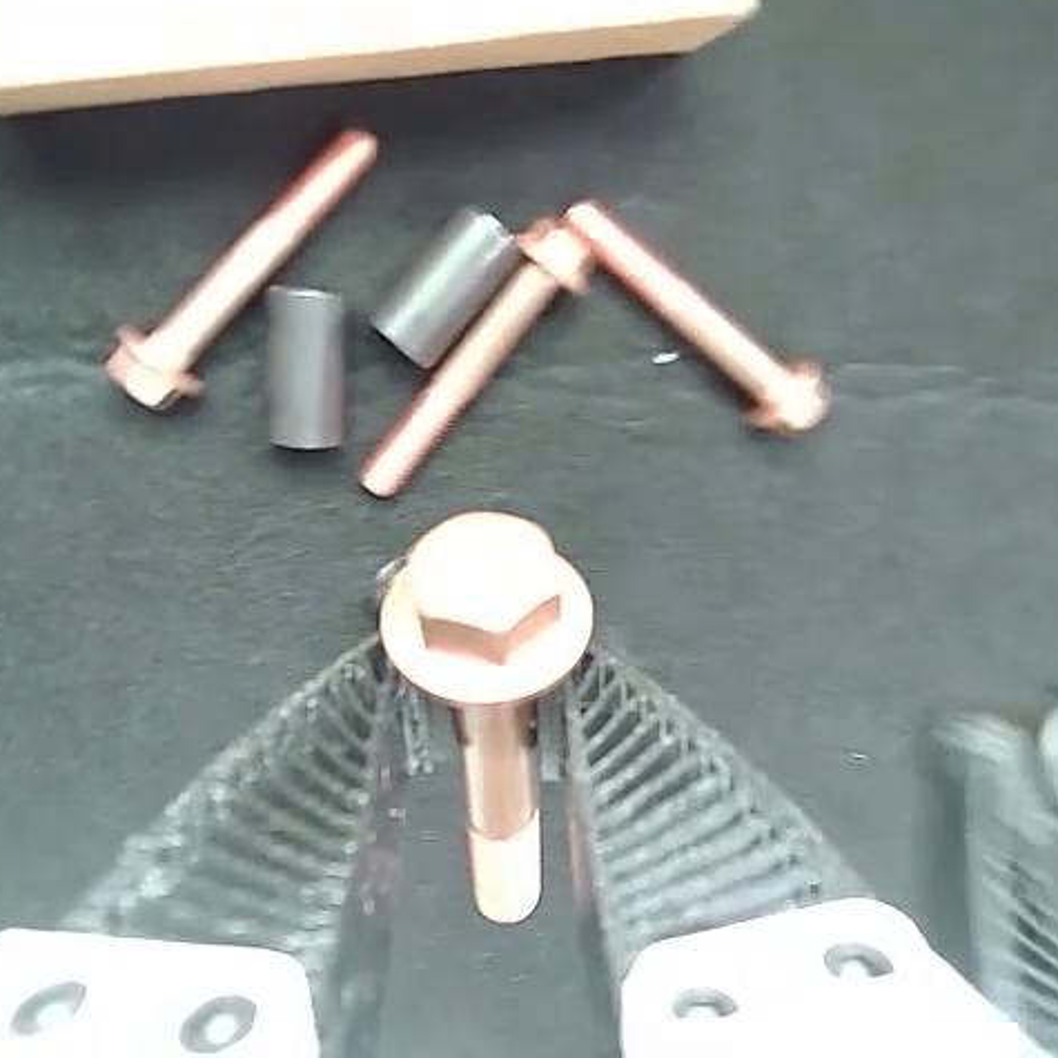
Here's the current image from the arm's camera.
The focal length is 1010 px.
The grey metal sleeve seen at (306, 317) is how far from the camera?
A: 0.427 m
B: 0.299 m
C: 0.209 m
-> C: 0.209 m
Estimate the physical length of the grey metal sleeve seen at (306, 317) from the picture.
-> 0.033 m
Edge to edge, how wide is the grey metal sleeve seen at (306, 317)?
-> 0.016 m
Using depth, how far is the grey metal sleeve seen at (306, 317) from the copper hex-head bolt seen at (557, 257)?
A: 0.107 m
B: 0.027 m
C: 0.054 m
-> C: 0.054 m
